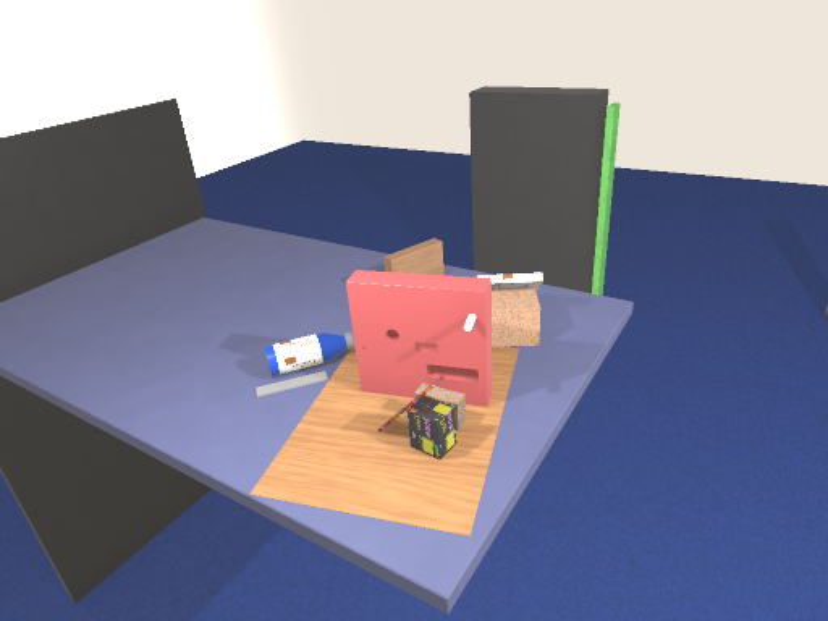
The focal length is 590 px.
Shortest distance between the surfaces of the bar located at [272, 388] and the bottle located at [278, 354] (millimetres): 15
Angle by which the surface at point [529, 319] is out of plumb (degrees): 0
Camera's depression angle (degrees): 29
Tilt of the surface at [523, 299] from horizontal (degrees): 1
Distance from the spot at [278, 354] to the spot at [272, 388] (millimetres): 59
